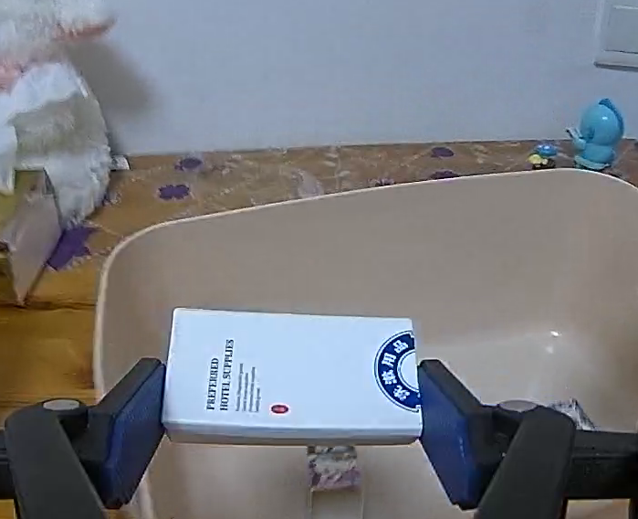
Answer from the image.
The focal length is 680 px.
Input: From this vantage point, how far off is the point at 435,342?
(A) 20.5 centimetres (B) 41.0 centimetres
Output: B
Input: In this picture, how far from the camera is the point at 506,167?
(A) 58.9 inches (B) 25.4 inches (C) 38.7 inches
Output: B
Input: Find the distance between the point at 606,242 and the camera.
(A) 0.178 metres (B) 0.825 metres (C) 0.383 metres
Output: C
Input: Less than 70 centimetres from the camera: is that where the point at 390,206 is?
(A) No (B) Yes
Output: B
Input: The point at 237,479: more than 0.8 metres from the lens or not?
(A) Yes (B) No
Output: B
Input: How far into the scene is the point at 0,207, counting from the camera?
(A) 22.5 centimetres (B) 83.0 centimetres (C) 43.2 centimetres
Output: C
